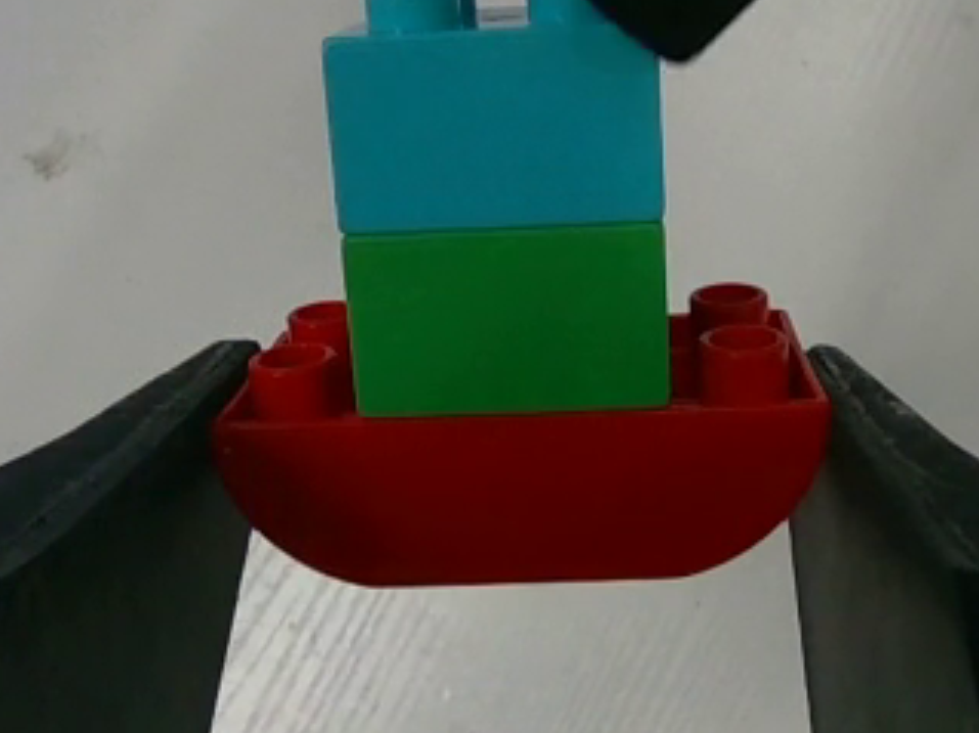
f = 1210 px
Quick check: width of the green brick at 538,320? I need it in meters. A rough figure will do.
0.02 m.

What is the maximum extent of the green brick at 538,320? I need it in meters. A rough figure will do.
0.03 m.

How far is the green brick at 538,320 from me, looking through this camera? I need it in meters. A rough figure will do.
0.12 m.

